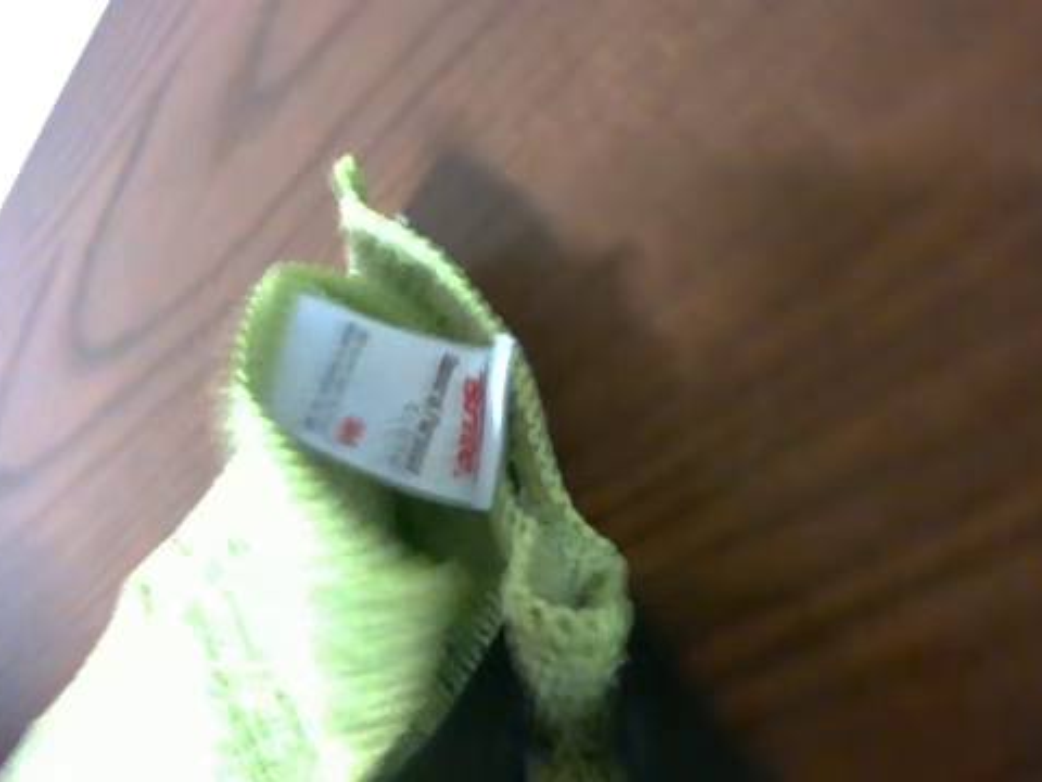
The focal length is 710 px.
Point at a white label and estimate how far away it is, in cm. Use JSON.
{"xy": [389, 394], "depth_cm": 9.3}
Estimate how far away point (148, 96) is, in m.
0.21
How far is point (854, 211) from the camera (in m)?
0.09
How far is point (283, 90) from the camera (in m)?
0.17
